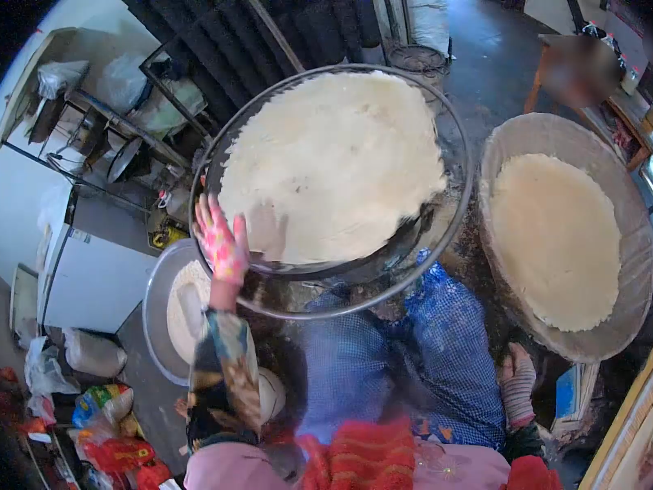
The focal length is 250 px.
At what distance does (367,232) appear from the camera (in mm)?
475

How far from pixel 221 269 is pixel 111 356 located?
6.006 ft

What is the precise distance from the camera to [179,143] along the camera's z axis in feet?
3.75

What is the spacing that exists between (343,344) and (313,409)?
0.513 ft

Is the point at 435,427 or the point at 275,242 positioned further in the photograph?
the point at 275,242

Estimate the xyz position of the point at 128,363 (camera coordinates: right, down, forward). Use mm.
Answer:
(-1509, 847, 1285)

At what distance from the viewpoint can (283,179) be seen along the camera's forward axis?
1.883ft

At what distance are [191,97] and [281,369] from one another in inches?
57.05

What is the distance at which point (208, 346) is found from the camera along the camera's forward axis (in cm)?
31.3

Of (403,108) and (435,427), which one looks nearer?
(435,427)

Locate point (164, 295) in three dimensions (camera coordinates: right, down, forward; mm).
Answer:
(-706, 205, 905)

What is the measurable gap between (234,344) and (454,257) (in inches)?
32.90

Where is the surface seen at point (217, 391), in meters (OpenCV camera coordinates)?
(-0.154, 0.197, 0.278)

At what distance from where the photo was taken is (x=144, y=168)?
1129mm

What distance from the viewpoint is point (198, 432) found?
0.688ft

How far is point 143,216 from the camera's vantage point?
3.731 feet

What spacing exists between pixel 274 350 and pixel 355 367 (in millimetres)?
571

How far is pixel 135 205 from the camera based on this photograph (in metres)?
1.12

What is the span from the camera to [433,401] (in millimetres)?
335

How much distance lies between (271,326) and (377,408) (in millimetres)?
715
